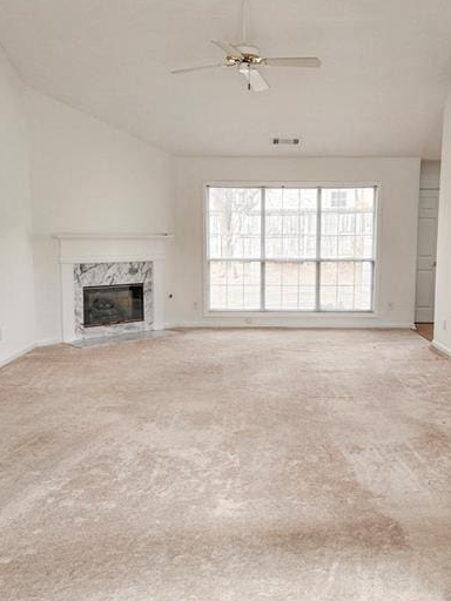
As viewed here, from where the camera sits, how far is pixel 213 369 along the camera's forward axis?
5.48 meters

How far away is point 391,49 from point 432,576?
4.53 meters

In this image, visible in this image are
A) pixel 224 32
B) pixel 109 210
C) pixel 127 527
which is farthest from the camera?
pixel 109 210

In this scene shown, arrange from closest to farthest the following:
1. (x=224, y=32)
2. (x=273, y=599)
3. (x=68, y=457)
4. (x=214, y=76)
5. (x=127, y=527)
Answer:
(x=273, y=599) → (x=127, y=527) → (x=68, y=457) → (x=224, y=32) → (x=214, y=76)

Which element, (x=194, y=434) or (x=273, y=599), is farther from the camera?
(x=194, y=434)

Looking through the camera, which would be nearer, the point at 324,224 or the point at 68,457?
the point at 68,457

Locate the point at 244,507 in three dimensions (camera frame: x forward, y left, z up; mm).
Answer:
(2671, -99, -1034)

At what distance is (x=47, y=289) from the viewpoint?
6.50 metres

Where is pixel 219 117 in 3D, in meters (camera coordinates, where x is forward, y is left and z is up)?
(6.65, 0.08, 2.29)

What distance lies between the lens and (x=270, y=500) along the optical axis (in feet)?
8.99

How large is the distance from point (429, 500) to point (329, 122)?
5.15 meters

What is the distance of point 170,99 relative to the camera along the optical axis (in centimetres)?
616

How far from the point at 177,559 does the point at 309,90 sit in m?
5.13

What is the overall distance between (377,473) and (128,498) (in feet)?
4.59

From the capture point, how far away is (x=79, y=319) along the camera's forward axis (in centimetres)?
689

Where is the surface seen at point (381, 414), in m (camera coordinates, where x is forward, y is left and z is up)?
(4.06, -1.20, -0.88)

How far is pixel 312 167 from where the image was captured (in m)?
7.79

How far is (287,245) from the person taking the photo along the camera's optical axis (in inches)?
316

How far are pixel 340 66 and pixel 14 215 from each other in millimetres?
3753

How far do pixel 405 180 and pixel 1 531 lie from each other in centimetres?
696

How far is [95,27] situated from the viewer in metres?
4.72

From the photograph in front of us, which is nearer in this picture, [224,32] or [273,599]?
[273,599]

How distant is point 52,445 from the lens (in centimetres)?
351
